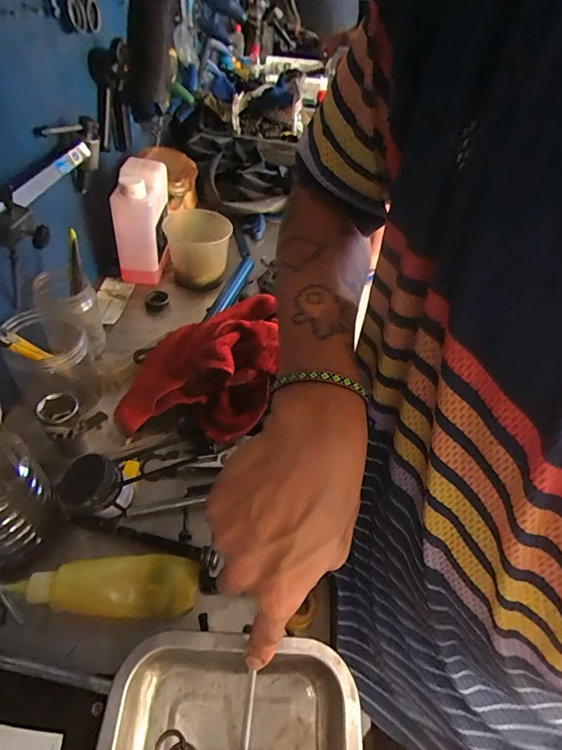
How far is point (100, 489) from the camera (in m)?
0.40
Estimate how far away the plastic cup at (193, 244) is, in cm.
71.6
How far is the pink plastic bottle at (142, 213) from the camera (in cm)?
67.6
